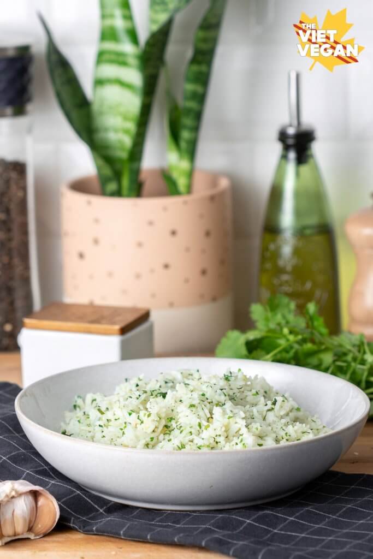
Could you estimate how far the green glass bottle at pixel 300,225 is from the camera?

4.2 feet

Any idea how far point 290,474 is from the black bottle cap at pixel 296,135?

1.4 feet

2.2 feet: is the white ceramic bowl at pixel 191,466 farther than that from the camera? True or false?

true

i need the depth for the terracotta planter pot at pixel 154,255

4.1 feet

